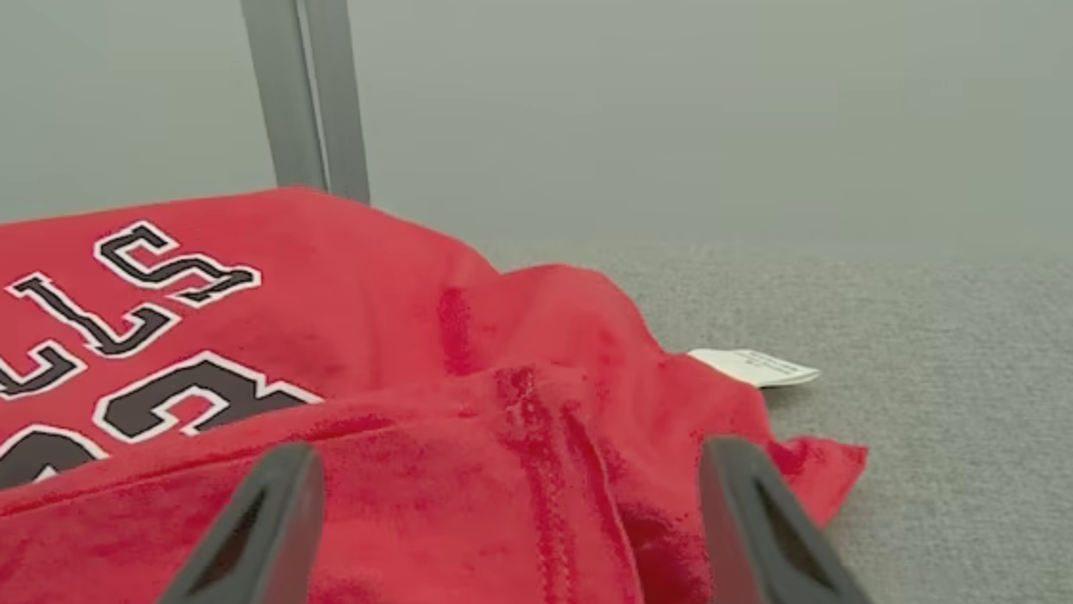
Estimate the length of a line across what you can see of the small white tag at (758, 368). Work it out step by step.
Real size ≈ 3.3 cm
Edge pixels: (694, 349), (801, 382)
Size in pixels = √((801 - 694)² + (382 - 349)²) = 112 px
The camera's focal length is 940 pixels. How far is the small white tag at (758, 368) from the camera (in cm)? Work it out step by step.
Depth = focal length · real size / size in pixels = 940 · 3.3 / 112 = 27.7 cm
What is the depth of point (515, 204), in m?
0.734
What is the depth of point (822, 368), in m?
0.297
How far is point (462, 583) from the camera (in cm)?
17.5
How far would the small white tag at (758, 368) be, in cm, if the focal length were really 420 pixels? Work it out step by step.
Depth = focal length · real size / size in pixels = 420 · 3.3 / 112 = 12.4 cm
